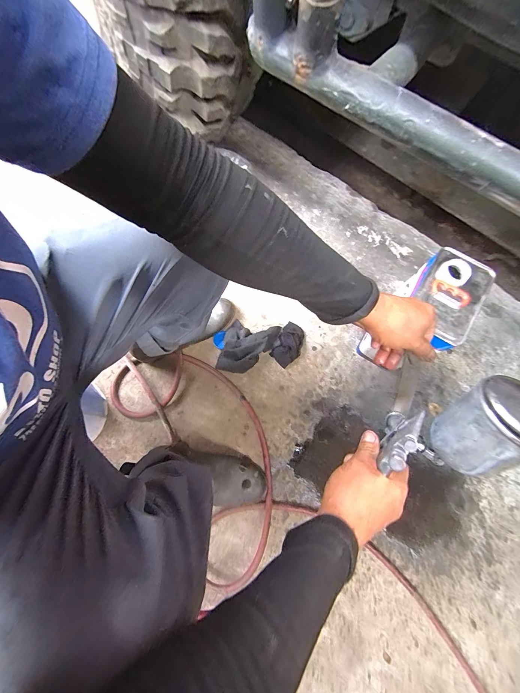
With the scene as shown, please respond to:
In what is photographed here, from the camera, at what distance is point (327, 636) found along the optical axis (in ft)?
1.736

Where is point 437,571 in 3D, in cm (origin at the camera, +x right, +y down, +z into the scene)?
(35.3, 44.9, 56.0)

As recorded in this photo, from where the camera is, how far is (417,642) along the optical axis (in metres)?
0.526

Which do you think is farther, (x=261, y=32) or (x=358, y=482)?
(x=261, y=32)

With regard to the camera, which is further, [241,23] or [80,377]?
[241,23]

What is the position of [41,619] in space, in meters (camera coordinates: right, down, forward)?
(-0.141, 0.176, 0.181)

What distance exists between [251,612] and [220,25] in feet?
2.267

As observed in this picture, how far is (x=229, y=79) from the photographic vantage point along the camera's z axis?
0.502 meters

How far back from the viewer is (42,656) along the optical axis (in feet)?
0.544

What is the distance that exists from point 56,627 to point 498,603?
0.762 m

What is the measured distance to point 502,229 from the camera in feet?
2.459

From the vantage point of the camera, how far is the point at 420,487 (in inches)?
23.07

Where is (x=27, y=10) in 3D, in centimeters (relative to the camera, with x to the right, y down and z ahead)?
(-11.0, -15.8, 13.2)

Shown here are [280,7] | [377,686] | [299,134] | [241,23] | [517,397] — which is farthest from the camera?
[299,134]

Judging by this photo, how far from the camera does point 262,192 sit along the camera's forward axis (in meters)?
0.251

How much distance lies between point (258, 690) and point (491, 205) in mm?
1018

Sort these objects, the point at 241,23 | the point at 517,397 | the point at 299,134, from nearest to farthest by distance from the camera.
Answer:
the point at 517,397 < the point at 241,23 < the point at 299,134

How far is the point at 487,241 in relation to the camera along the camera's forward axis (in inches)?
30.90

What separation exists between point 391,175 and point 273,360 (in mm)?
652

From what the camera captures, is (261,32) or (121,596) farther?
(261,32)

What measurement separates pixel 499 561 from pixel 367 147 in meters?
1.048

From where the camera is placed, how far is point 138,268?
0.306m

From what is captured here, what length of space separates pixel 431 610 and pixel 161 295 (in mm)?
750
